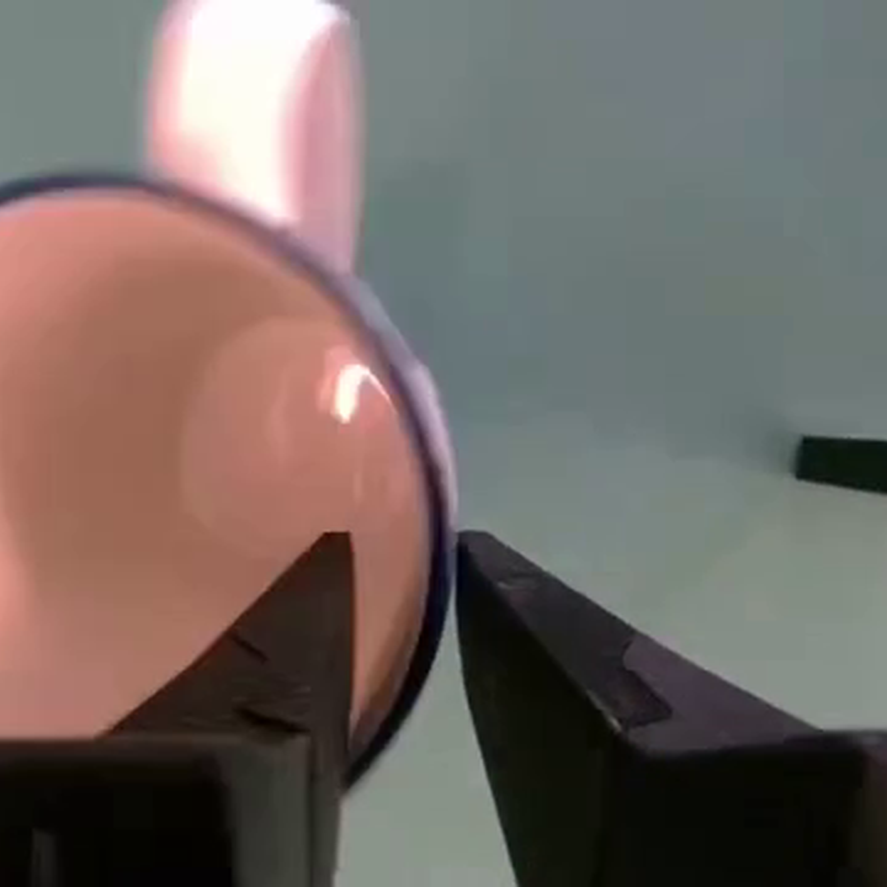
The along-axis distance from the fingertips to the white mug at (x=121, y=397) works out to 24 millimeters.
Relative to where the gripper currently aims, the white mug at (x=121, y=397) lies 46 millimeters to the left and 19 millimeters up.
